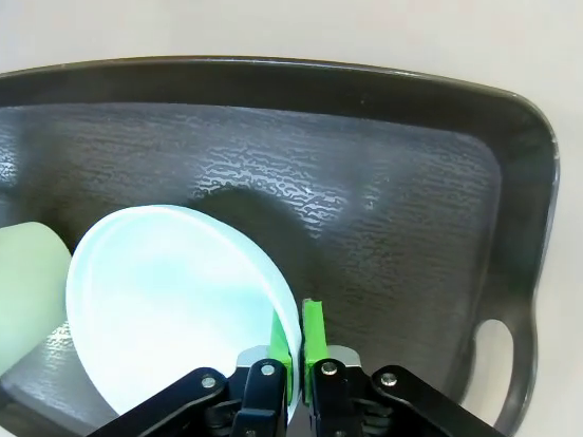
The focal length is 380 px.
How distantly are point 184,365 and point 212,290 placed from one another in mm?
46

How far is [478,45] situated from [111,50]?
0.193 m

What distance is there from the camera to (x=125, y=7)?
7.10 inches

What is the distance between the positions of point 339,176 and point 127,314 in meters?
0.120

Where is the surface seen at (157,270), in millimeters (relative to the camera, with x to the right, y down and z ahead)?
(-59, 23, 161)

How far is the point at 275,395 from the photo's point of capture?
94 millimetres

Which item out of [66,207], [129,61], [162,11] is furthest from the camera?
[66,207]

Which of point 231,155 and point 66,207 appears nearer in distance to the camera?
point 231,155

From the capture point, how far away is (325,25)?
6.53 inches

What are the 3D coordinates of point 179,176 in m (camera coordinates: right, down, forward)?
(-0.057, -0.021, 0.188)

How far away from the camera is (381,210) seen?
17.4cm

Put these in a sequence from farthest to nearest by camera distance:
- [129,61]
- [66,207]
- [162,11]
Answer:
[66,207]
[162,11]
[129,61]

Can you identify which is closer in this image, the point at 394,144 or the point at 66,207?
the point at 394,144

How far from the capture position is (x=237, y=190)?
0.603 ft

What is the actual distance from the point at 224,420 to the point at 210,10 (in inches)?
7.16

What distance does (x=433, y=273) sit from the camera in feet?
0.573

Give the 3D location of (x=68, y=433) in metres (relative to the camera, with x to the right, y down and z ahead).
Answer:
(-0.184, 0.176, 0.242)

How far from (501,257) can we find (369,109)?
9.3 cm

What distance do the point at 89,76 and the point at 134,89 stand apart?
0.087ft

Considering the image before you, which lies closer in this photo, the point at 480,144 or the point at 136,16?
the point at 480,144

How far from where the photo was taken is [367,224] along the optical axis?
176 mm

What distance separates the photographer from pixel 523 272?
0.150 metres

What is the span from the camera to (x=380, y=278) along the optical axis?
0.589ft
